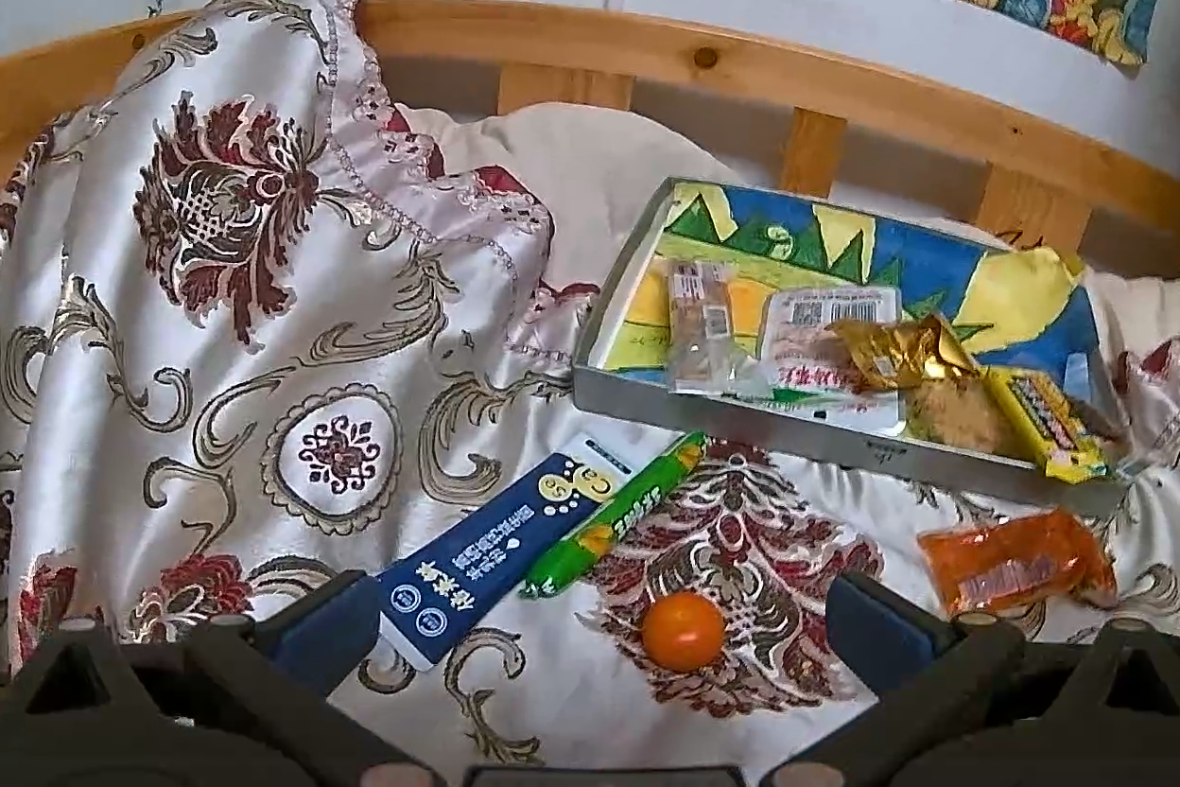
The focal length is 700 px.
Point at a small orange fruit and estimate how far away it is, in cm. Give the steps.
Location: (685, 624)
Edge pixels: (683, 591), (683, 673)
Span in the image = 673 - 591 = 82 px
Real span ~ 3.4 cm
Depth = focal length * real span / span in the image = 700 * 3.4 / 82 = 29.0 cm
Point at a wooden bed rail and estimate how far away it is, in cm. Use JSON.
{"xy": [585, 56], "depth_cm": 54.2}
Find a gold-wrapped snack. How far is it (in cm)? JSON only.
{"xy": [894, 355], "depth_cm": 39.4}
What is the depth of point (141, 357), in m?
0.263
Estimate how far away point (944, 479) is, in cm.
36.3
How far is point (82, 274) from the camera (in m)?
0.220
